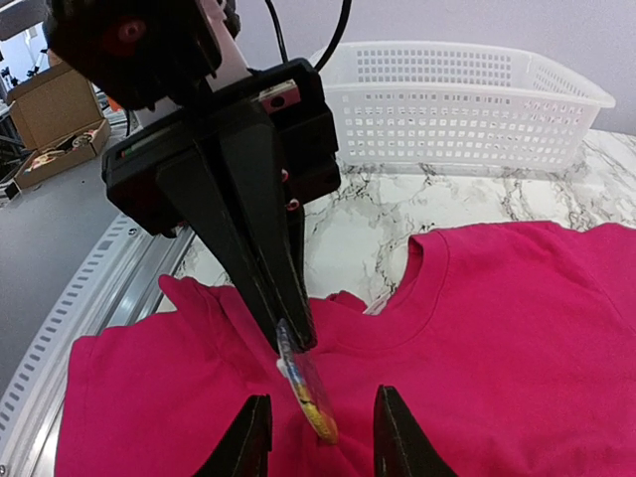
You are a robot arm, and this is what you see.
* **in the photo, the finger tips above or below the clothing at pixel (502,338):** below
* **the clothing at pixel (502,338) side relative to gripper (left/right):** right
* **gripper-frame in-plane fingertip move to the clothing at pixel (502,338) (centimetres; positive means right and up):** [12.8, -6.1]
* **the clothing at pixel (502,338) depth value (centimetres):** 19.8
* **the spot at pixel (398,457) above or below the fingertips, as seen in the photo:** below
